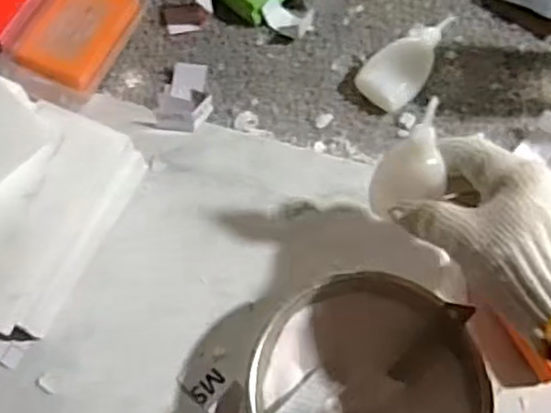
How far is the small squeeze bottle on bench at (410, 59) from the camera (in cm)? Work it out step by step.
Opposite edges: (362, 96), (455, 17)
Real size ≈ 9.9 cm
Size in pixels = √((455 − 362)² + (96 − 17)²) = 122 px
Focal length ≈ 700 px
Distance from the camera = focal length × real size ÷ size in pixels = 700 × 9.9 ÷ 122 = 56.8 cm
